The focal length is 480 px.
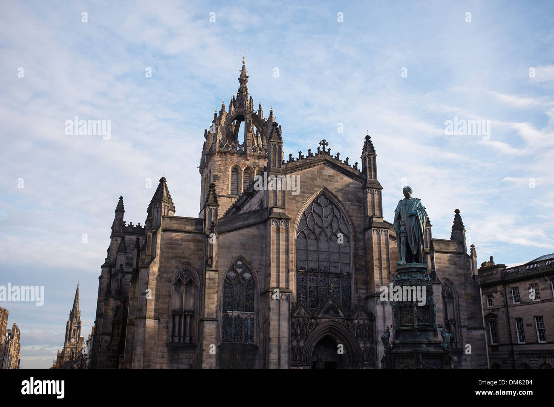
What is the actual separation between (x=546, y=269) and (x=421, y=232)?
87.5 ft

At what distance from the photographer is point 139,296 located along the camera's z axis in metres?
24.7

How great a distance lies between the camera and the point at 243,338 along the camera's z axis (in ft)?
85.7

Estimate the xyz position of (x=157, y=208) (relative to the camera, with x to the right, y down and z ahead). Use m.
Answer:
(-6.56, 0.29, 26.62)

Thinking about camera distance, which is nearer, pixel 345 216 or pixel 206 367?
pixel 206 367

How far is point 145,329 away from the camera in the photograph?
24141 mm

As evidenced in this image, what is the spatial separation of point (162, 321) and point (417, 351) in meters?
15.4

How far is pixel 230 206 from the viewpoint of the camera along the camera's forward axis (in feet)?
146

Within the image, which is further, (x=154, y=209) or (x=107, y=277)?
(x=107, y=277)

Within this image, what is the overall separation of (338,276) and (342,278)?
29 cm

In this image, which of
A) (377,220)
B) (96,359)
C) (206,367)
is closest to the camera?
(206,367)

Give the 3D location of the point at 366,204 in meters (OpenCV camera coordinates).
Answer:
(5.59, 0.07, 30.25)

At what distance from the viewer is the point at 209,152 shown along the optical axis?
50031 mm

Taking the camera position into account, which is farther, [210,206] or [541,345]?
[541,345]

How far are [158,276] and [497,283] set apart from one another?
29.1m

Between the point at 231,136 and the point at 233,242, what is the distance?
1089 inches

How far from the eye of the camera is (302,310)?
26.8 m

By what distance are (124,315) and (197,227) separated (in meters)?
8.80

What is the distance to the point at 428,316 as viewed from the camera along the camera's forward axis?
1422cm

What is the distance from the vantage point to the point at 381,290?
27969mm

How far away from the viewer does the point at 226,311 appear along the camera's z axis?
2634cm

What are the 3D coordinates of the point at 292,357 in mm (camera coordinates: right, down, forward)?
(820, 8149, 25484)

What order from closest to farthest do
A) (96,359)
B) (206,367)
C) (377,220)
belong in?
1. (206,367)
2. (377,220)
3. (96,359)
